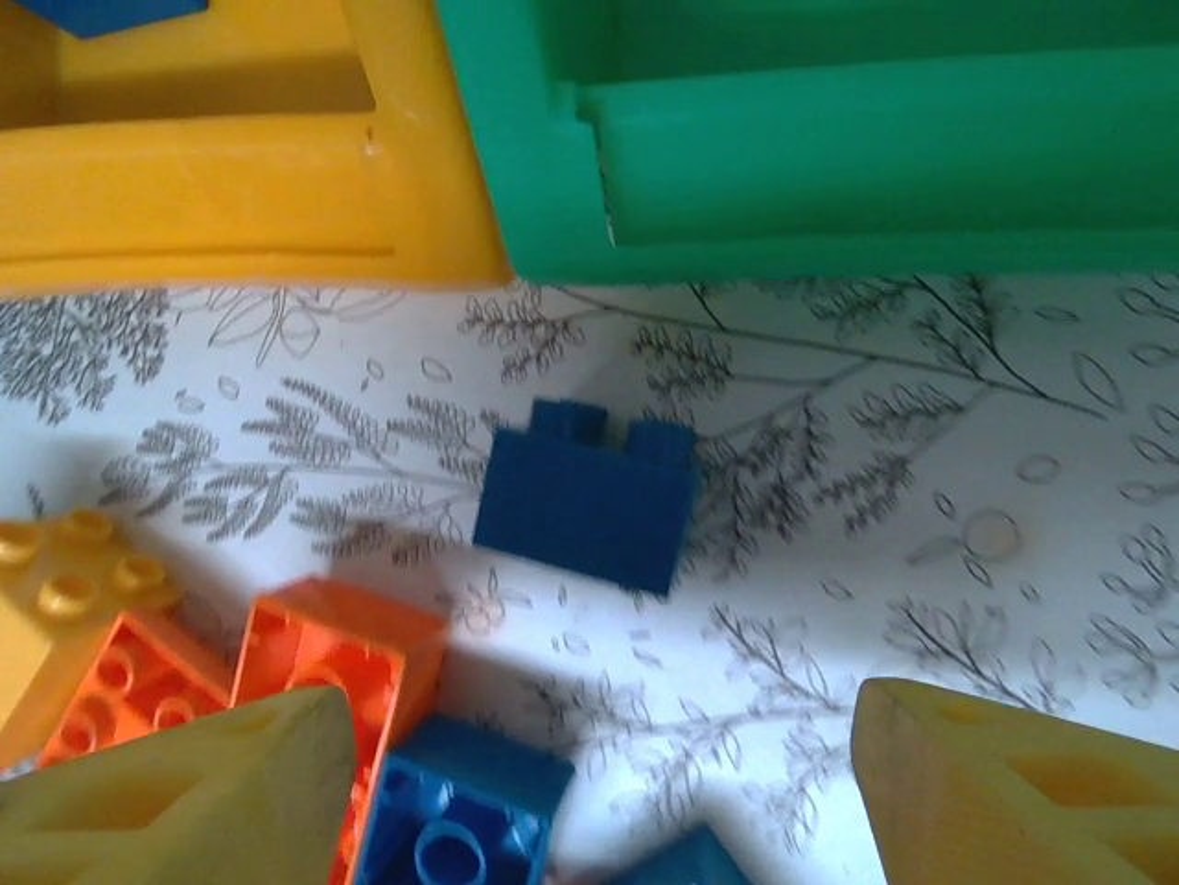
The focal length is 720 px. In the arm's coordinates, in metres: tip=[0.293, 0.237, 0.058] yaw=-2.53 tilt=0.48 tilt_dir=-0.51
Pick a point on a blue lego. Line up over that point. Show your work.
Blue lego: at (575, 506)
Going straight down, the gripper lands at: (653, 626)
Gap right in the picture ≈ -0.007 m
Gap up in the picture ≈ 0.027 m
Picture right, in the arm's axes = (cos(yaw), sin(yaw)) = (cos(-2.53), sin(-2.53)) = (-0.819, -0.574)
Picture up, in the arm's axes = (-sin(yaw), cos(yaw)) = (0.574, -0.819)
Move = gap right × picture right + gap up × picture up = -0.007 × (-0.819, -0.574) + 0.027 × (0.574, -0.819) = (0.021, -0.018) m
Target = tip + move = (0.293, 0.237) + (0.021, -0.018) = (0.314, 0.219) m
Distance to move = √(0.021² + (-0.018)²) = 0.028 m
Lined up before the move (within 0.02 m)? 0.028 ≥ 0.02, so no
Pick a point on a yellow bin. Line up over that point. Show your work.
Yellow bin: at (247, 139)
Going straight down, the gripper lands at: (653, 626)
Gap right in the picture ≈ -0.048 m
Gap up in the picture ≈ 0.079 m
Picture right, in the arm's axes = (cos(yaw), sin(yaw)) = (cos(-2.53), sin(-2.53)) = (-0.819, -0.574)
Picture up, in the arm's axes = (-sin(yaw), cos(yaw)) = (0.574, -0.819)
Move = gap right × picture right + gap up × picture up = -0.048 × (-0.819, -0.574) + 0.079 × (0.574, -0.819) = (0.085, -0.037) m
Target = tip + move = (0.293, 0.237) + (0.085, -0.037) = (0.378, 0.200) m
Distance to move = √(0.085² + (-0.037)²) = 0.093 m
Lined up before the move (within 0.02 m)? 0.093 ≥ 0.02, so no
